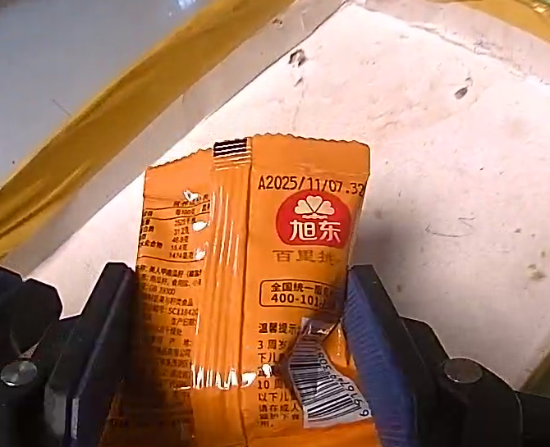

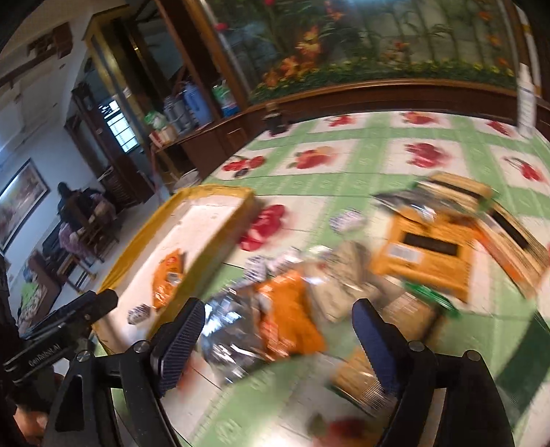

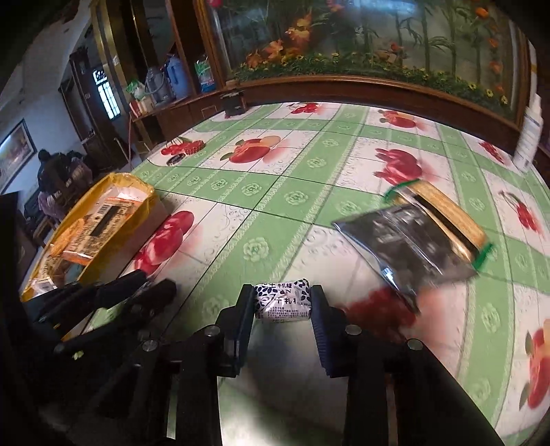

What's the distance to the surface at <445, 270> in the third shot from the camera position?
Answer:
4 inches
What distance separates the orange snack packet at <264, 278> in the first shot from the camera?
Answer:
4 inches
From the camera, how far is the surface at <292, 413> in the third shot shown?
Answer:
3 inches
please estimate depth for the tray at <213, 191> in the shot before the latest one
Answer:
15 inches
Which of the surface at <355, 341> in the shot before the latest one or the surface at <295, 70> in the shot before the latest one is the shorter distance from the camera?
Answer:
the surface at <355, 341> in the shot before the latest one
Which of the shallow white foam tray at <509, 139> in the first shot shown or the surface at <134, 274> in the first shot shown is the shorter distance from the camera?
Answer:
the surface at <134, 274> in the first shot shown
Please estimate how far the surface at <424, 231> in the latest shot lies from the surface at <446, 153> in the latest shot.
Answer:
9 inches
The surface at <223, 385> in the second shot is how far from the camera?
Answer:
6 inches
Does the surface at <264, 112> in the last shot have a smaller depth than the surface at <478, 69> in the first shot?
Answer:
nope
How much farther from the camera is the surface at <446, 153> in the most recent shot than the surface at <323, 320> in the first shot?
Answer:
4 inches
